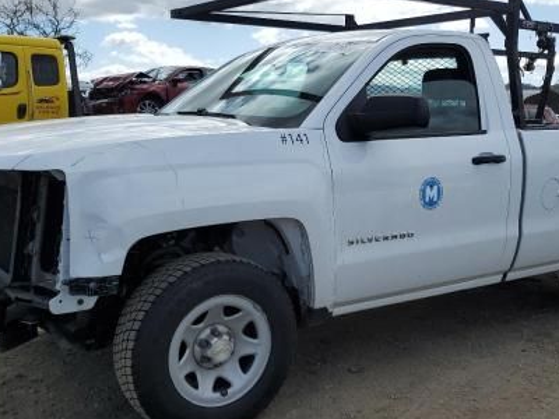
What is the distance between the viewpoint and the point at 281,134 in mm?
3678

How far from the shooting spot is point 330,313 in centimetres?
393

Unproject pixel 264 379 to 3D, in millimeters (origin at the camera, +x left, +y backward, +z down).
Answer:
(69, -3607, 791)

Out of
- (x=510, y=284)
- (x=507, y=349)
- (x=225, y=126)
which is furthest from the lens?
(x=510, y=284)

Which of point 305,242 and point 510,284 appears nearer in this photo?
point 305,242

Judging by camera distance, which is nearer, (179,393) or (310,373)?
(179,393)

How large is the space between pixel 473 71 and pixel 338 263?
1513 mm

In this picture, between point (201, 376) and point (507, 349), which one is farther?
point (507, 349)

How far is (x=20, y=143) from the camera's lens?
11.3 ft

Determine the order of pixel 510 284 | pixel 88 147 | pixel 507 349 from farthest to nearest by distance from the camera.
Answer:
1. pixel 510 284
2. pixel 507 349
3. pixel 88 147

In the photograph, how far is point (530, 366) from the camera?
4.43 meters

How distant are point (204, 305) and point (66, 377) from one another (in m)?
1.39

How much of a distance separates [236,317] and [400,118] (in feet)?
4.00

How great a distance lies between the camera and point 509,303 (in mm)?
5759

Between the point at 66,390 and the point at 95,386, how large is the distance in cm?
15

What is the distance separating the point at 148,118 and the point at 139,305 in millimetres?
1444

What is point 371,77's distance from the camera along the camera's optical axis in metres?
4.02

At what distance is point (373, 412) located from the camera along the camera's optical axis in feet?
12.5

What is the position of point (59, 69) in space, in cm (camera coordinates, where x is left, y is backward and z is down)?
(350, -1280, -223)

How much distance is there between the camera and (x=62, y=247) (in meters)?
3.15

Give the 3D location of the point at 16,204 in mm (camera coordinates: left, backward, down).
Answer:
(1231, -3732, -20)

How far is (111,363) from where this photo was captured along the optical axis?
4.55 meters

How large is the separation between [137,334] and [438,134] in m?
1.98
